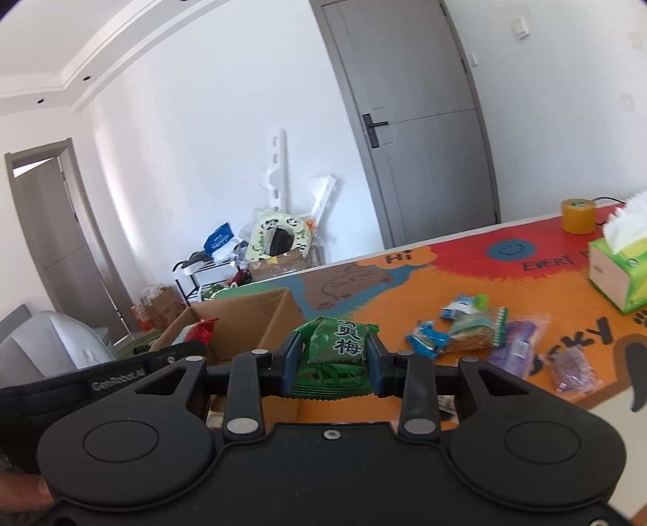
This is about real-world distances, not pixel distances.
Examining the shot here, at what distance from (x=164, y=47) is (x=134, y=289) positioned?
218.0cm

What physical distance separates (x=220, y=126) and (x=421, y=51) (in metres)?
1.451

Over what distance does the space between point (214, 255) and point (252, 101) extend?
3.704ft

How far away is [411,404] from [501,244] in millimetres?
527

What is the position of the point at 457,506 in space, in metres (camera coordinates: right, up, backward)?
(0.020, -0.038, -0.034)

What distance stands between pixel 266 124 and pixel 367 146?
68.7 centimetres

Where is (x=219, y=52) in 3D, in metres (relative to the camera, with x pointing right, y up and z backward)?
(-0.792, 1.511, -1.620)

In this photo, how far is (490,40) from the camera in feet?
3.448

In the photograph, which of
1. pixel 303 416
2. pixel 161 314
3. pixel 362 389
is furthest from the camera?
pixel 161 314

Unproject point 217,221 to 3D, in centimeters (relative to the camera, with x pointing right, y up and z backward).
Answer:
(-86.6, 34.6, -214.6)

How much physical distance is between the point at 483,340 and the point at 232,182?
2.054m

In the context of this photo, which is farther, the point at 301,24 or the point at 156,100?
the point at 156,100

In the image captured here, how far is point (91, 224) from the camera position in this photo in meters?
2.083

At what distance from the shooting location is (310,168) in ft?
6.279

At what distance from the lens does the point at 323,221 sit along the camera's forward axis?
2046mm

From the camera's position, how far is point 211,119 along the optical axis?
1.834m

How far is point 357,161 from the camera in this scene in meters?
1.863

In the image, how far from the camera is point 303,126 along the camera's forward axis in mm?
1808

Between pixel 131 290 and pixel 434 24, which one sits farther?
pixel 131 290

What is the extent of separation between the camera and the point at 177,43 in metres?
1.586

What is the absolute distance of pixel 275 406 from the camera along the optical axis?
0.230 meters

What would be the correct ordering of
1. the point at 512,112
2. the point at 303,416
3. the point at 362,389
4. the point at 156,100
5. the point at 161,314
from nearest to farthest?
the point at 362,389
the point at 303,416
the point at 512,112
the point at 156,100
the point at 161,314

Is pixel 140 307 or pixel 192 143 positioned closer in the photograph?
pixel 192 143
